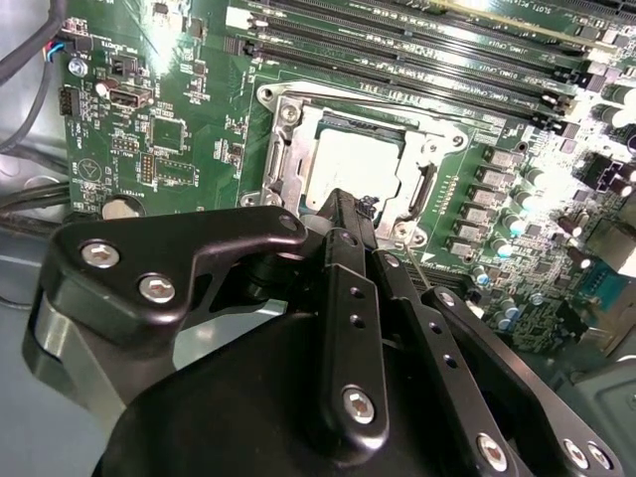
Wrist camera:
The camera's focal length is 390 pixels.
Prompt: Roughly how far is the green circuit board near (179, 109) from the cpu cover near (287, 149) in the actual scene in millimeters? No need to be exact.
Response: 56

Prompt: Roughly how far is the point at (555, 124) from the point at (143, 56) in the actual scene in millimeters? No need to be exact.
Response: 187

Prompt: Roughly how far is the point at (142, 317) from the point at (141, 109) in the actual scene in millimeters? No need to be exact.
Response: 154

Prompt: Roughly how far is the point at (141, 362) from the point at (417, 131) in the actual scene in millimeters? No need to be exact.
Response: 156

Prompt: What is the depth value of the green circuit board near (179, 109) in millimeters? No need to be exact.
Response: 188

Prompt: Tell me: the cpu cover near (287, 149) or the point at (142, 317), which is nearer the camera?
Response: point at (142, 317)

Prompt: Estimate depth: the point at (143, 56). Give it in millimeters. No need to be exact.
Response: 177

